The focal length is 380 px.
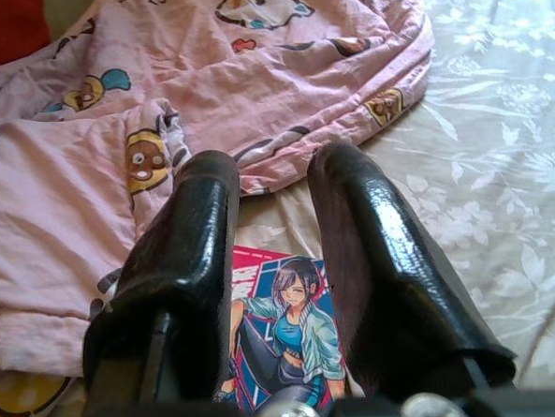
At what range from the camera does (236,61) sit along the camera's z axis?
517 mm

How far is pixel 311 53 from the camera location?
55.4 cm

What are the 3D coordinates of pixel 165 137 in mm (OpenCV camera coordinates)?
(-129, -81, 423)

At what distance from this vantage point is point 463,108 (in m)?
0.60

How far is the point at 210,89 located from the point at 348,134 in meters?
0.20

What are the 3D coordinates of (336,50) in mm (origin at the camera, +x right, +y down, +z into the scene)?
(89, -242, 572)

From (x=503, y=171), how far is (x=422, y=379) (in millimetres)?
531

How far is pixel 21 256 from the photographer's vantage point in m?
0.32

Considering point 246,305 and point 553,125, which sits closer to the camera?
point 246,305

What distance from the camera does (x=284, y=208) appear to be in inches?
18.05

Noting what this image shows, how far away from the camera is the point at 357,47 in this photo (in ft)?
1.93

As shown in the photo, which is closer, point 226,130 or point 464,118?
point 226,130

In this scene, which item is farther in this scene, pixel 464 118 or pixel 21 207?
pixel 464 118

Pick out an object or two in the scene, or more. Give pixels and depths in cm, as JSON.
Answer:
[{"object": "book", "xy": [284, 329], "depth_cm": 35.7}]

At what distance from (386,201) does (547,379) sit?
396 millimetres

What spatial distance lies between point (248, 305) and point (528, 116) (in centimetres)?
53.3

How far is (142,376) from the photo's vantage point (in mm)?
62

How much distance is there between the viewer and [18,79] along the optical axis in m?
0.54
